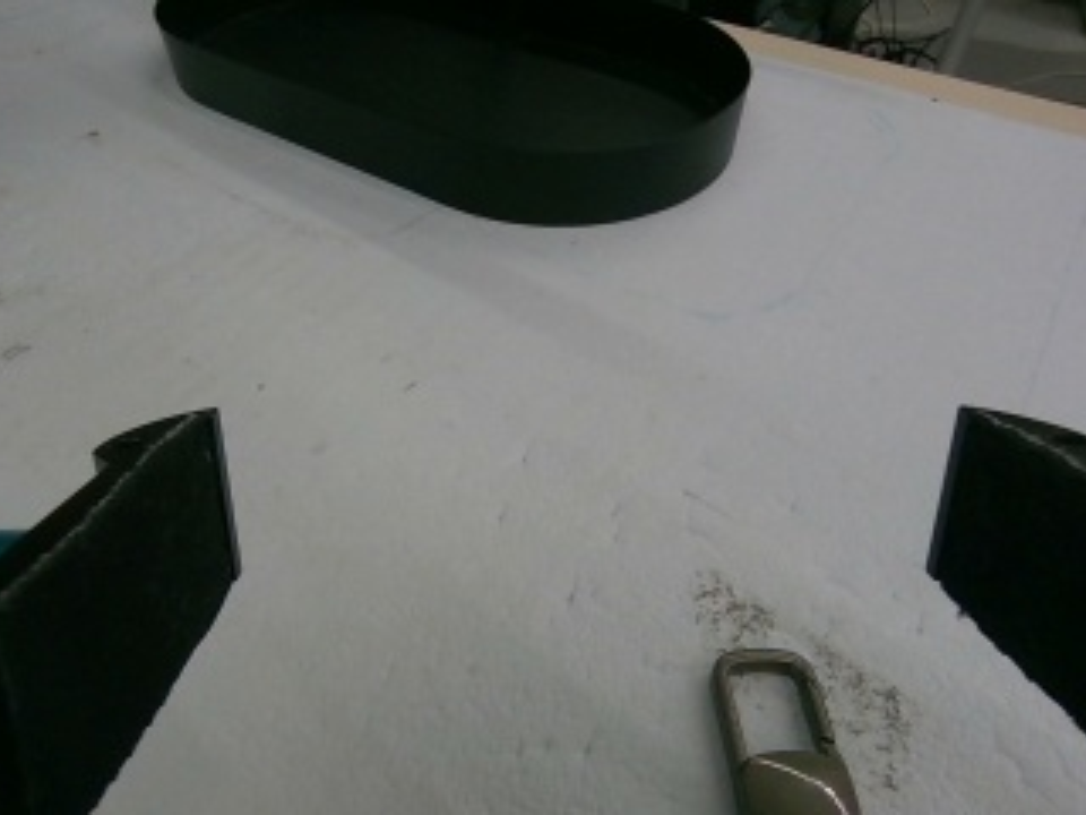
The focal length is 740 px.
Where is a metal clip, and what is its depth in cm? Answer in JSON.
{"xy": [789, 782], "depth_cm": 13.6}
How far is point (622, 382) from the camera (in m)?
0.22
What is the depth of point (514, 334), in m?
0.23
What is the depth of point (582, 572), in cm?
17.3
